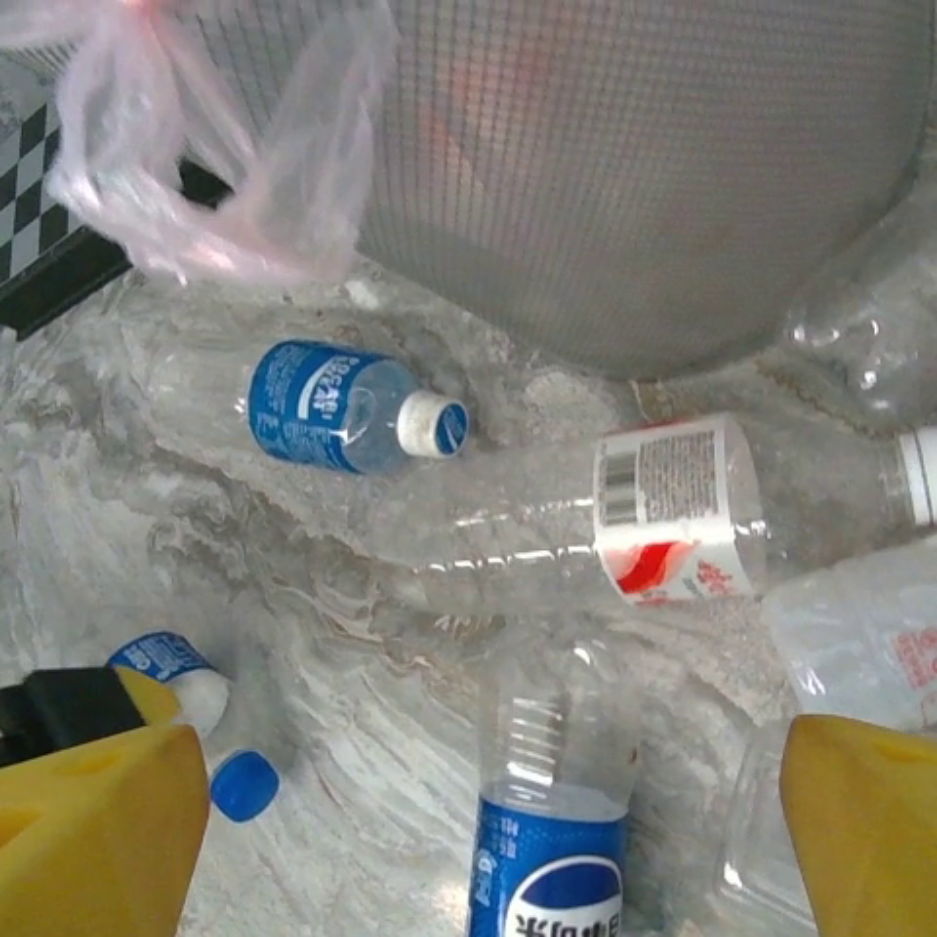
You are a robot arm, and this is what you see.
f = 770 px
1. How far forward, along the gripper's axis, is the red bottle near (680, 512) from the tips of the jaws in m? Return JSON.
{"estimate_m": 0.159}
2. How far to the side of the end effector does the red bottle near (680, 512) lie in m? Return JSON. Positive means right.
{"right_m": 0.065}
